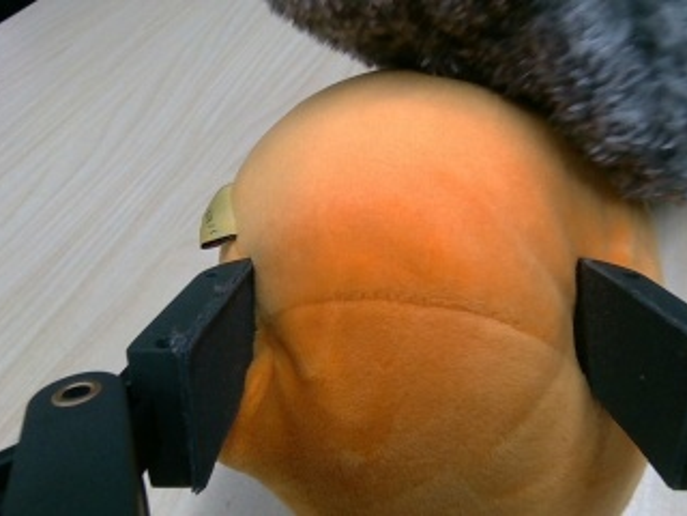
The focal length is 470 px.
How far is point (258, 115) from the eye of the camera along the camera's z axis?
28.8 centimetres

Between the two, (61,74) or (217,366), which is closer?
(217,366)

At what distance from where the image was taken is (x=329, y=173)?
0.09 metres

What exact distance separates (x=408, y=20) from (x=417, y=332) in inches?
2.71

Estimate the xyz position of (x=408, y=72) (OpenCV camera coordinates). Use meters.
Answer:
(0.016, -0.046, 0.113)

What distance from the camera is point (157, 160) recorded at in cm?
27.6

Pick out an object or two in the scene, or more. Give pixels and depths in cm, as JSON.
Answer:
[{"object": "orange plush ball", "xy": [424, 323], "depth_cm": 7.9}, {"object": "grey fuzzy cloth", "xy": [565, 74], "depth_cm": 9.9}, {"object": "small tan tag", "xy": [217, 216], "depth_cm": 10.3}]

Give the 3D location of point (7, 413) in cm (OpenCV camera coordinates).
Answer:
(-13.0, 6.1, 18.8)

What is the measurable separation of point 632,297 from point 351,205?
0.05 meters

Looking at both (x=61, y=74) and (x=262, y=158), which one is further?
(x=61, y=74)

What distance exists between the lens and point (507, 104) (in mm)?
107

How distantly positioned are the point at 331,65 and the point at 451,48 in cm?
22.5

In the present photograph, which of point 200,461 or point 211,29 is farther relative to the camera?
point 211,29

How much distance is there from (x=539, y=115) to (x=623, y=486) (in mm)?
83

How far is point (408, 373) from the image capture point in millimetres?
79

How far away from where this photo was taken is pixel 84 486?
4.8 centimetres

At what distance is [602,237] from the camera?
9.7 cm

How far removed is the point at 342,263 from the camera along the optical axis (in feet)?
0.27
